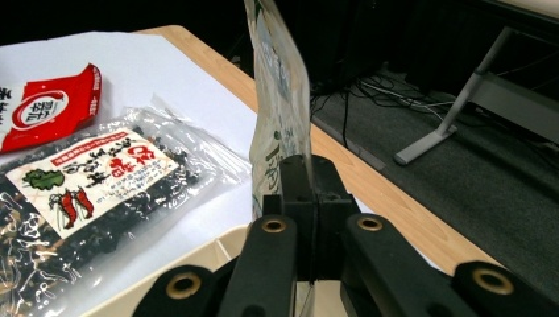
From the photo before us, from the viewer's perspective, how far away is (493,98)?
1.314m

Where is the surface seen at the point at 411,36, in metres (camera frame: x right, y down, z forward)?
(0.862, -0.795, 1.837)

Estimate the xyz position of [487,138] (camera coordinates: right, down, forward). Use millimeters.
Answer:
(1196, -123, 1627)

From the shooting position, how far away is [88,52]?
1.634 ft

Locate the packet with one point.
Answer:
[280, 112]

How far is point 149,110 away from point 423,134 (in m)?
1.550

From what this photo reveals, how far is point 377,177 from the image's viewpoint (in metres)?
0.384

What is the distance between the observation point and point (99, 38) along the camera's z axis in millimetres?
536

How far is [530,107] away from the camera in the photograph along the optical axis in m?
1.228

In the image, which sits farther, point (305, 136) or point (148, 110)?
point (148, 110)

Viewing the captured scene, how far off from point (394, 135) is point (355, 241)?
5.299ft

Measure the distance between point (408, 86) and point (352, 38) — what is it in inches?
27.64

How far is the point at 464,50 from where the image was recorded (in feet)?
5.385

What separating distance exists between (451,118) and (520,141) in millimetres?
552

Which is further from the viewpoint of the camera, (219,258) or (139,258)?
(139,258)

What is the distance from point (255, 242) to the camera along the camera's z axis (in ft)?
0.214

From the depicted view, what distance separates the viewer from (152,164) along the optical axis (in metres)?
0.307

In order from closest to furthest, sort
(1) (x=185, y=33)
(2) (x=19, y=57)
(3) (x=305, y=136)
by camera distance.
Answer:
1. (3) (x=305, y=136)
2. (2) (x=19, y=57)
3. (1) (x=185, y=33)
